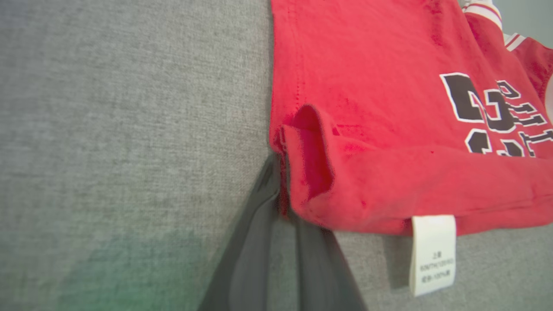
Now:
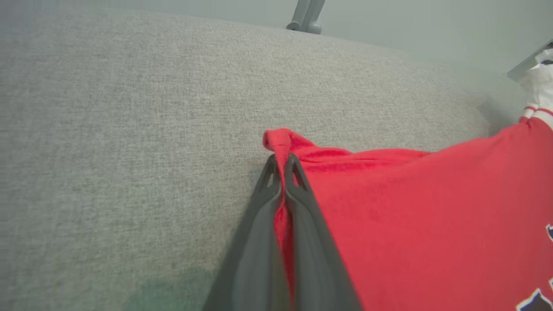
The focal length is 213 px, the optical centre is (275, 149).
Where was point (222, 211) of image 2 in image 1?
[257, 17]
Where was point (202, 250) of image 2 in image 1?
[239, 33]
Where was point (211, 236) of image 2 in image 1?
[247, 28]
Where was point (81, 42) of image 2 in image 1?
out of view
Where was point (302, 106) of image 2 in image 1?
out of view
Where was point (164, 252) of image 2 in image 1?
[208, 22]
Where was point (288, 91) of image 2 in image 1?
out of view
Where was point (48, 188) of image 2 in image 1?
out of view
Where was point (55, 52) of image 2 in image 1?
out of view
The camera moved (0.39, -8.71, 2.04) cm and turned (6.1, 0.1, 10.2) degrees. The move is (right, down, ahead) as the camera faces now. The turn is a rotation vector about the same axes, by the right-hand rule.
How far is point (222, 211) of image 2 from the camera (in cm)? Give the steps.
Match in image 1: (257, 17)
Lens distortion: small
Without the rotation = (257, 17) rotated by (-6.1, -0.1, -10.2) degrees = (238, 51)
Disparity in y = 51 - 211 = -160 px
Pixels from centre = 51 - 149 = -98 px
Depth = (focal length × move down - pixels from centre × move ahead) / disparity = (213 × (-8.71) - (-98) × 2.04) / (-160) = (-1855.23 - (-199.92)) / (-160) = -1655.31 / (-160) = 10.3 cm
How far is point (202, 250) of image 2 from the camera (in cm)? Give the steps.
Match in image 1: (239, 33)
Lens distortion: small
Without the rotation = (239, 33) rotated by (-6.1, -0.1, -10.2) degrees = (223, 68)
Disparity in y = 68 - 250 = -182 px
Pixels from centre = 68 - 149 = -81 px
Depth = (focal length × move down - pixels from centre × move ahead) / disparity = (213 × (-8.71) - (-81) × 2.04) / (-182) = (-1855.23 - (-165.24)) / (-182) = -1689.99 / (-182) = 9.3 cm
